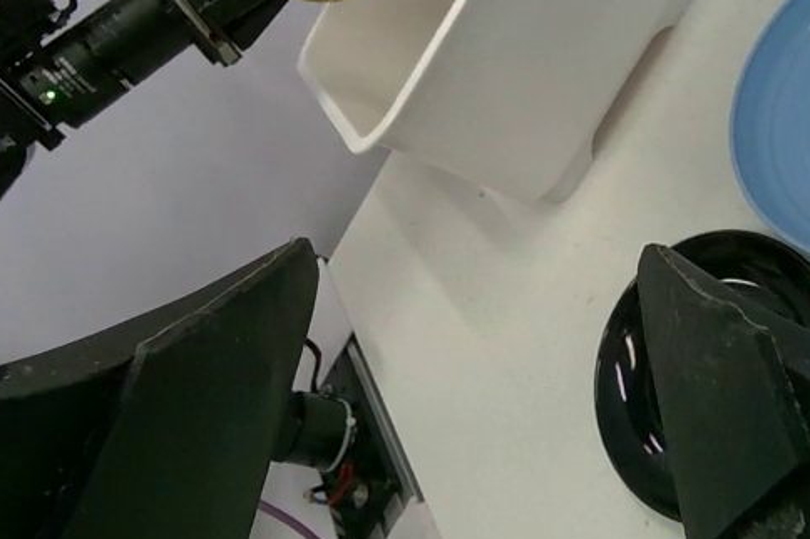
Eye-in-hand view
* **the tiny green light near (51, 94) left or right of hand:** left
* **jaw tips to the tiny green light near (51, 94) forward along the gripper's axis:** 24.3 cm
